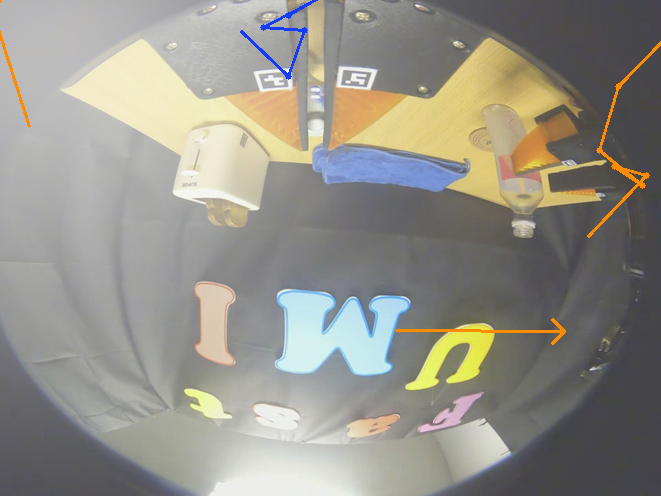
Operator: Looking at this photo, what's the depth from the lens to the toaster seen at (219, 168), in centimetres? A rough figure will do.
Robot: 31
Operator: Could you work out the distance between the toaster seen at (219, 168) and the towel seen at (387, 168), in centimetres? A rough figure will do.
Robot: 35
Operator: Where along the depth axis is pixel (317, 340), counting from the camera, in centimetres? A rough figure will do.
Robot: 56
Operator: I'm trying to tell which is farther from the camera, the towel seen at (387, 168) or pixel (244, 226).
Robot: pixel (244, 226)
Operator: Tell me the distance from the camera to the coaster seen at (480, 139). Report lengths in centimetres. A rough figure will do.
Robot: 28
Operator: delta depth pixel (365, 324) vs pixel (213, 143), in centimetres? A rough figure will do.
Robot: 25
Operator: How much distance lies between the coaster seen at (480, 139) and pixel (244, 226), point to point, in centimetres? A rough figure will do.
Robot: 60
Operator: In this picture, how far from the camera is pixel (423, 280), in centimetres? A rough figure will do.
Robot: 56
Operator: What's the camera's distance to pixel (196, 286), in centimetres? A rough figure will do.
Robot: 56
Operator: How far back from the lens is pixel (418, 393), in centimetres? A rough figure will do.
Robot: 57
